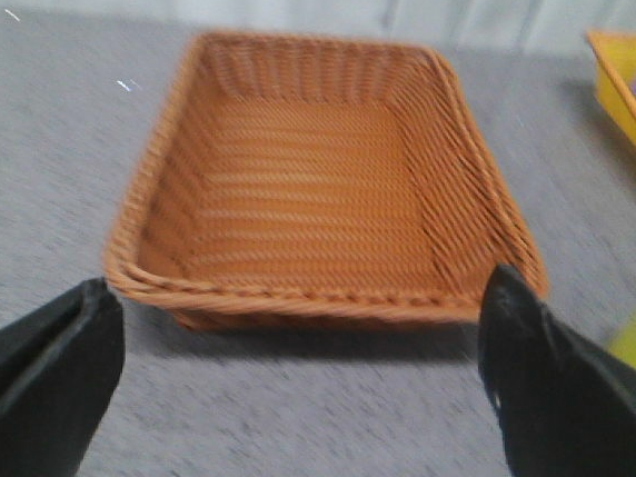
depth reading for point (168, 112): 16 inches
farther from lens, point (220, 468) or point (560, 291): point (560, 291)
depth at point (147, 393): 12 inches
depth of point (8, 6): 25 inches
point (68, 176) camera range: 17 inches
